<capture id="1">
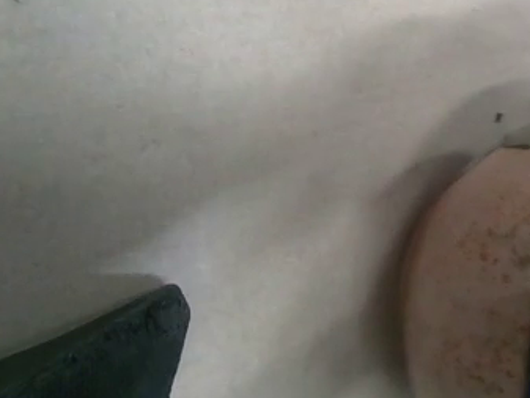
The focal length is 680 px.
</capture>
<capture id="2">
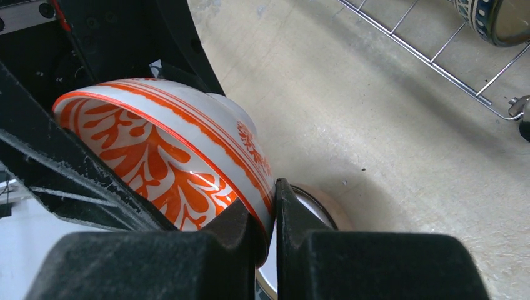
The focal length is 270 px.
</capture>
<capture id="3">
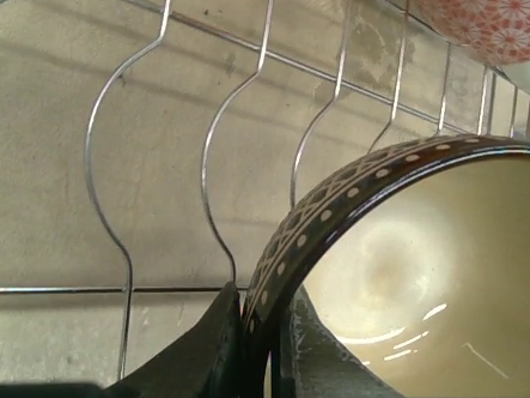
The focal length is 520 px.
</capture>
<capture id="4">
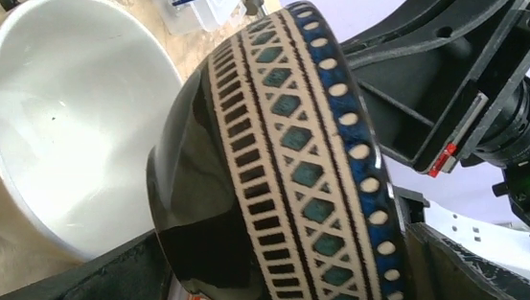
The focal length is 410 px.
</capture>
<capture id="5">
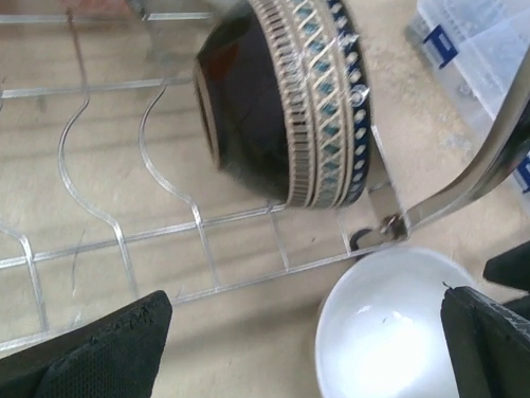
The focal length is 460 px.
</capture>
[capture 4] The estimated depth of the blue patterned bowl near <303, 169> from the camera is 9.3 cm.
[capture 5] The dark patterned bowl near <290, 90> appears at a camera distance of 17.8 cm.
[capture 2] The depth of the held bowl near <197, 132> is 9.0 cm.
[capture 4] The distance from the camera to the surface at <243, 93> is 10.3 cm.
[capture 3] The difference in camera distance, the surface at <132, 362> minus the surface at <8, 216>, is 3.2 cm.
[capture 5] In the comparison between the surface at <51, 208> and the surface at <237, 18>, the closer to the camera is the surface at <237, 18>.
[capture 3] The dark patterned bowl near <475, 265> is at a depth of 16.2 cm.
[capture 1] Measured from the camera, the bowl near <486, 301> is 16.1 cm away.
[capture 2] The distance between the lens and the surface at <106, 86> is 9.8 cm.
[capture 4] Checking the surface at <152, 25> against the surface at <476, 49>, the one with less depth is the surface at <476, 49>.
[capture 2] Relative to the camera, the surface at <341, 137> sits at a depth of 29.2 cm.
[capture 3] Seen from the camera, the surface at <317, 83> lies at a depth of 25.8 cm.
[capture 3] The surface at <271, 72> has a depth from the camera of 24.0 cm.
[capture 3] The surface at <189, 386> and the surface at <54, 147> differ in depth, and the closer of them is the surface at <189, 386>.
